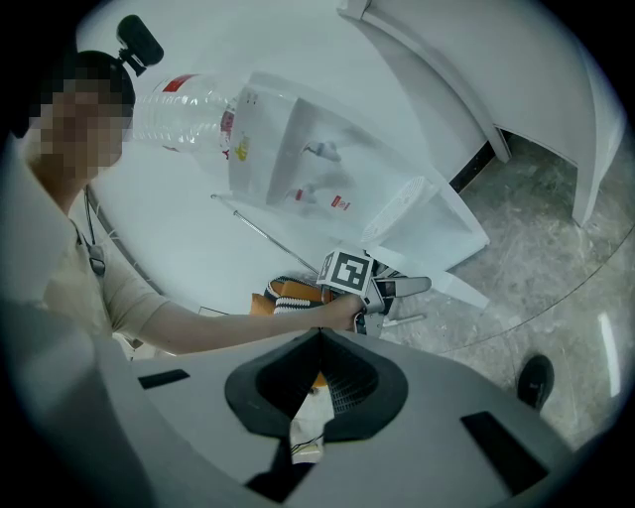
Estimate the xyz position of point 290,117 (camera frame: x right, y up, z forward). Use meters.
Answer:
(-0.053, 0.240, 0.203)

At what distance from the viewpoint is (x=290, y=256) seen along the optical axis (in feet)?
3.27

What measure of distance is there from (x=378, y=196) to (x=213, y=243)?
3.573ft

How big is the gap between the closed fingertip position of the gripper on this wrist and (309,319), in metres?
0.15

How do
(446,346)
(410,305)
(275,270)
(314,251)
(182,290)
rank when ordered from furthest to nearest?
(182,290) → (275,270) → (314,251) → (410,305) → (446,346)

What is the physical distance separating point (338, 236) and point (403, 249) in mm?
286

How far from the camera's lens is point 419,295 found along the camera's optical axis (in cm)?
64.1

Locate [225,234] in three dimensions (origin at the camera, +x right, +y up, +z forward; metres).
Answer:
(-0.611, 0.137, 0.869)

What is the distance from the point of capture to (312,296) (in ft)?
3.44

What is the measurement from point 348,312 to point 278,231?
69.0 centimetres

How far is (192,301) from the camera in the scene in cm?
224.9

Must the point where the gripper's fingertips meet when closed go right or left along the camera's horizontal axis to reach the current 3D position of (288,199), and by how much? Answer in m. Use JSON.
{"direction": "left", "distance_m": 0.075}

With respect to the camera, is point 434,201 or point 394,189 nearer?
point 394,189

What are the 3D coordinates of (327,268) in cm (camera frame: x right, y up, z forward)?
(1.2, -2.1, 24.8)

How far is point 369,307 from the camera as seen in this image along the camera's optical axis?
0.725 feet

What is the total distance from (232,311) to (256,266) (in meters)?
1.73

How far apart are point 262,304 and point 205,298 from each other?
63.12 inches

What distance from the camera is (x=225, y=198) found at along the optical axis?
0.67m

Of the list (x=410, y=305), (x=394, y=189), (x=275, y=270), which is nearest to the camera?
(x=394, y=189)

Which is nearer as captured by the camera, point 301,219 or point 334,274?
point 334,274

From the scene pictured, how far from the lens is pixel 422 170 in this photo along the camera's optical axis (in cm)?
25.6

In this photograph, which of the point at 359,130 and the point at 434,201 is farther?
the point at 434,201

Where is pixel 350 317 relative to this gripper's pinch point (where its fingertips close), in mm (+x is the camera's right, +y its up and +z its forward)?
(60, -57, 146)

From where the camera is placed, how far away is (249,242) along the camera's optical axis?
91.5cm

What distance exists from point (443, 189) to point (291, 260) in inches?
36.18

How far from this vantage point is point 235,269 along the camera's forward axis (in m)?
1.19

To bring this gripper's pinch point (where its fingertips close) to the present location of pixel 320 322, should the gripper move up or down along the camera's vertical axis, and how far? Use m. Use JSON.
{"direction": "down", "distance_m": 0.064}
